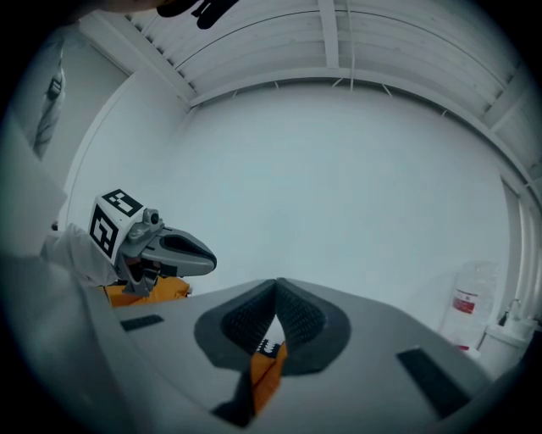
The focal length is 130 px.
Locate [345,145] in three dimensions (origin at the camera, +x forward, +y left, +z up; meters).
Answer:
(0.679, -0.452, 0.437)

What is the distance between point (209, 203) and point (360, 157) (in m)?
1.037

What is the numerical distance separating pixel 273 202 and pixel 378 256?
62.1cm

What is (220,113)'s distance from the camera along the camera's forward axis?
115.7cm

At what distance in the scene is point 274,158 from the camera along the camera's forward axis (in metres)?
0.796

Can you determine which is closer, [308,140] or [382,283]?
[382,283]

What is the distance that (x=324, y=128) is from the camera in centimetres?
74.6

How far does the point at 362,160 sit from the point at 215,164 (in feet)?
3.434

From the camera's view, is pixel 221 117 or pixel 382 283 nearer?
pixel 382 283

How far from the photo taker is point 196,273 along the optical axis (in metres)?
0.153

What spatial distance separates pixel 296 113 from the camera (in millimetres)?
844

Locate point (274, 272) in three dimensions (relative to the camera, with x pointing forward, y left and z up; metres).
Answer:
(0.636, -0.006, -0.299)

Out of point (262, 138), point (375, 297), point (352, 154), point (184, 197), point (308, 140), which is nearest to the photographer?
point (375, 297)

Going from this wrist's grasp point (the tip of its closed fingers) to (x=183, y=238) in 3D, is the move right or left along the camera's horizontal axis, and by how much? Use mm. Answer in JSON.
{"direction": "left", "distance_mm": 135}

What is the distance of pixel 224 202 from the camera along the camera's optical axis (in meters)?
0.827

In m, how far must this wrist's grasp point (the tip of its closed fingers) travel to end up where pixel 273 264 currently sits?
0.580

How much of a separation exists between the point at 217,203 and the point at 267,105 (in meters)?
0.990

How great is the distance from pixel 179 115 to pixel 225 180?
63.01 inches

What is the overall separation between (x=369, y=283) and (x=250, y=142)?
1.166 m

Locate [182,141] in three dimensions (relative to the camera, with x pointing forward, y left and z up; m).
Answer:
(1.235, 1.109, 0.904)

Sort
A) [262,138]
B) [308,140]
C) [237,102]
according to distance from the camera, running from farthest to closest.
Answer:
[237,102] → [262,138] → [308,140]

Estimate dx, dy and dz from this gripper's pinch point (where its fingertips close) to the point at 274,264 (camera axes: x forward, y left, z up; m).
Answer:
(0.539, -0.014, -0.207)

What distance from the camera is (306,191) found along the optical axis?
2.257ft

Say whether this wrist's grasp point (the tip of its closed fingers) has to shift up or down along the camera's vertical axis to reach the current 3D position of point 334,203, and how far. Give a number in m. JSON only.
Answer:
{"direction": "up", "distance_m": 0.113}

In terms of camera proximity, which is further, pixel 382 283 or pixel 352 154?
pixel 352 154

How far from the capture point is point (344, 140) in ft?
2.259

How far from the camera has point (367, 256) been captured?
1.728 ft
